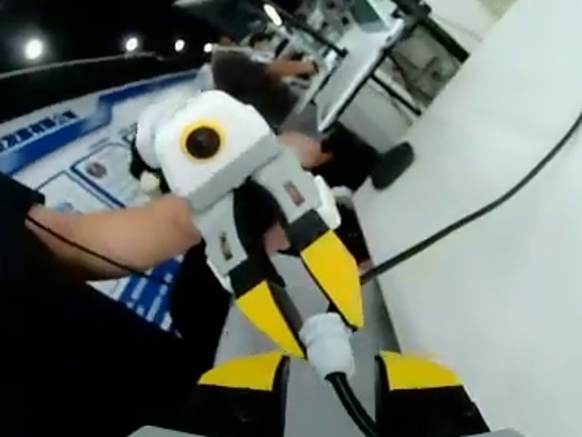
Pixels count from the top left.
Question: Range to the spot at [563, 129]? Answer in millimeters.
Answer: That's 261 mm.

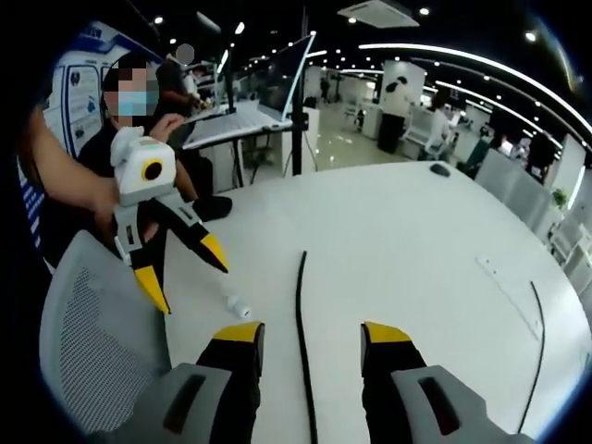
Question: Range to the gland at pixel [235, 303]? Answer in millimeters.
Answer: That's 243 mm.

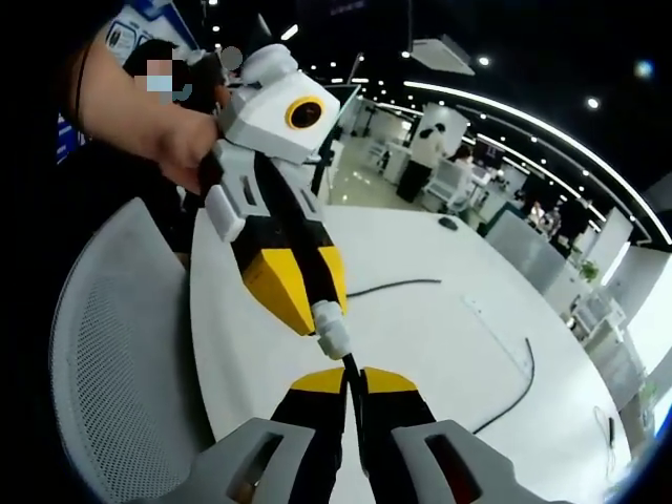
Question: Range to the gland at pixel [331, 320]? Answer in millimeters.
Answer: That's 115 mm.

